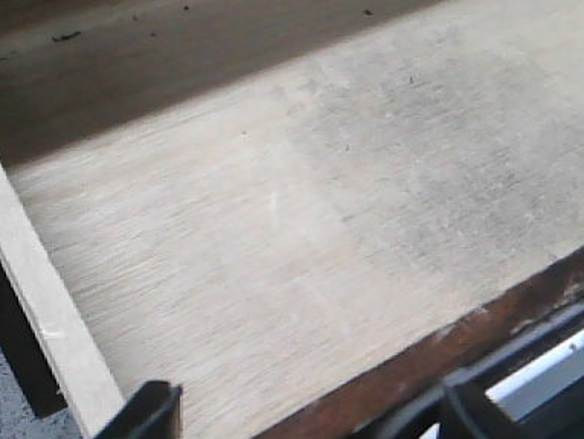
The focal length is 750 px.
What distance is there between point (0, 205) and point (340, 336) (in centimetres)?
10.1

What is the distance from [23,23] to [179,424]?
0.803ft

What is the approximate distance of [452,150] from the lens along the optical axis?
27.7cm

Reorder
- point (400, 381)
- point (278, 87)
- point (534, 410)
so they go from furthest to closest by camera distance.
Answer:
1. point (278, 87)
2. point (534, 410)
3. point (400, 381)

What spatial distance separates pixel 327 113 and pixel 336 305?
8.8 centimetres

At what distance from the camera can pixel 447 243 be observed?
0.248 metres

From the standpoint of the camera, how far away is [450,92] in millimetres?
299

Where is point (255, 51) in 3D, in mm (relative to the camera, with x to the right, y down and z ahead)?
(-15, -69, 310)

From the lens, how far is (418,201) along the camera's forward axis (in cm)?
26.0

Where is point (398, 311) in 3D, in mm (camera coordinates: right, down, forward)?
(33, 28, 230)

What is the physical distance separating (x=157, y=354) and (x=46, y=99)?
4.64 inches

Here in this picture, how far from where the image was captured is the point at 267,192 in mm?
260

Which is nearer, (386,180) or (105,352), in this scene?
(105,352)

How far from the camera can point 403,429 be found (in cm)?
15.7

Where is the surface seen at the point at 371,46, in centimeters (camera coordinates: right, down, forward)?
(3.3, -7.3, 31.6)

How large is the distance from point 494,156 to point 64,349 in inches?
6.82

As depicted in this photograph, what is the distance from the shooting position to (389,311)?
9.06 inches

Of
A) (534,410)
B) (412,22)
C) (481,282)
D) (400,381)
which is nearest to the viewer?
(400,381)

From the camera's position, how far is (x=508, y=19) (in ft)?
1.092

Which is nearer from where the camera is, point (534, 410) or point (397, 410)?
point (397, 410)

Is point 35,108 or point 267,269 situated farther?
point 35,108

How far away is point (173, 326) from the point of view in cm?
22.5

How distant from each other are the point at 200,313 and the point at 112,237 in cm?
4.2
